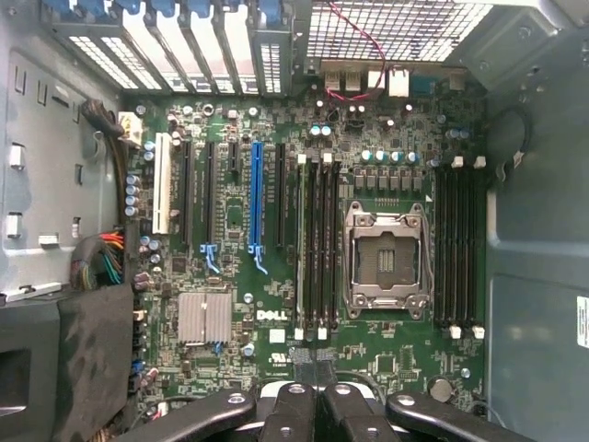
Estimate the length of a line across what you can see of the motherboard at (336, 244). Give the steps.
Real size ≈ 30.3 cm
Edge pixels: (140, 243), (483, 246)
Size in the image = sqrt((483 - 140)^2 + (246 - 243)^2) = 343 px
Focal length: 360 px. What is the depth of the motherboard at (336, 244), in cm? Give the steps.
Distance from the camera = focal length * real size / size in the image = 360 * 30.3 / 343 = 31.8 cm
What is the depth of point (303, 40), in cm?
26.3
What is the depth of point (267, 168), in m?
0.323
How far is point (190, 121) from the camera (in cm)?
32.3
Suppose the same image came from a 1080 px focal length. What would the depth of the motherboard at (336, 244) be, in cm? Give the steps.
Distance from the camera = focal length * real size / size in the image = 1080 * 30.3 / 343 = 95.4 cm
